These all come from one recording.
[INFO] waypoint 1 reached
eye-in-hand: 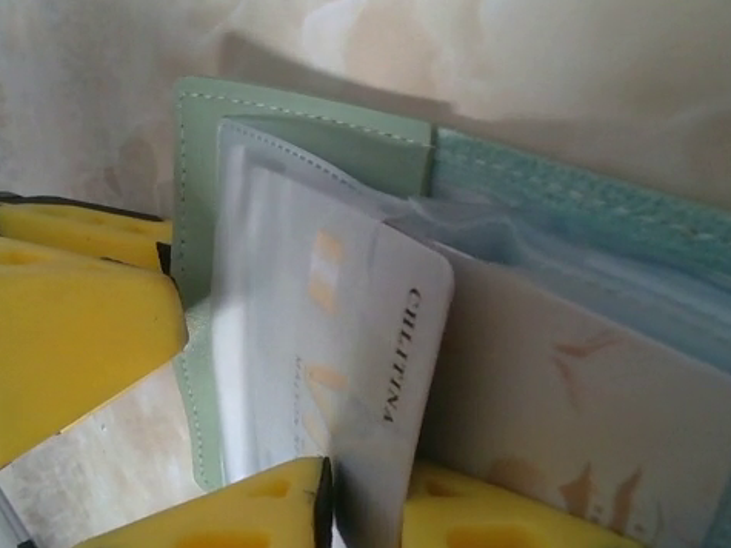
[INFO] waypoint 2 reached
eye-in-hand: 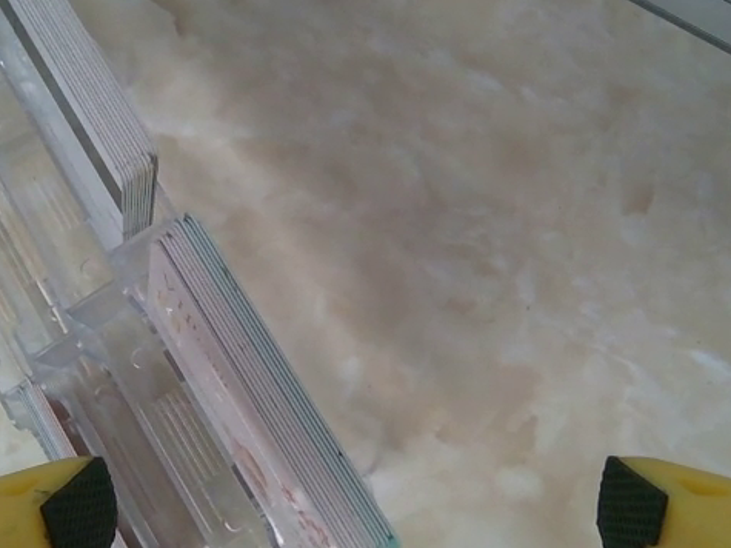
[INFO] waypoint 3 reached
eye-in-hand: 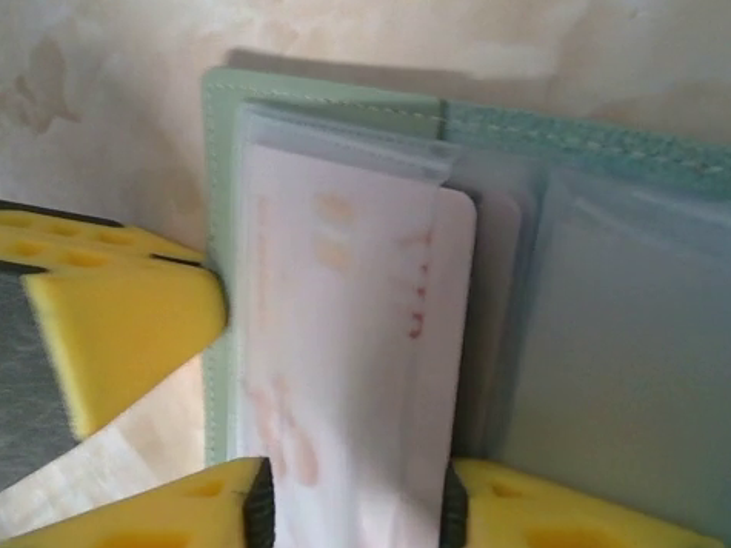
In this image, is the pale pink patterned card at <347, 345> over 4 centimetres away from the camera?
yes
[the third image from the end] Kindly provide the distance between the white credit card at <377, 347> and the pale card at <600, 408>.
2.8 centimetres
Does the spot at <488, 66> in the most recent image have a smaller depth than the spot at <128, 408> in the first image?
yes
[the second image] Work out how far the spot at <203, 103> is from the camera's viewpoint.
26.6 centimetres
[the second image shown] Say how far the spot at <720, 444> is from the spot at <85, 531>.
24.7 centimetres
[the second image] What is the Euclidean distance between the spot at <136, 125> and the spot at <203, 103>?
13.2 centimetres
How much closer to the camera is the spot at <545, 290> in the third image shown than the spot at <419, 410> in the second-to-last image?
15.8 centimetres
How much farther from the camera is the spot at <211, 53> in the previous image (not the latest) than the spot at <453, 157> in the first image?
18.4 centimetres
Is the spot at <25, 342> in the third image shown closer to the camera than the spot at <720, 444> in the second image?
yes
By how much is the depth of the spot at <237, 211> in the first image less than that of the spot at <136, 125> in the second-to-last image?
3.4 centimetres
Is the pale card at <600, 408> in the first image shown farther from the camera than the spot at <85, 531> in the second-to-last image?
no
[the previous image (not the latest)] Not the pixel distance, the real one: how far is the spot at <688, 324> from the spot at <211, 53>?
23.8 centimetres
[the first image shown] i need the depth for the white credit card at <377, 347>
7.9 centimetres
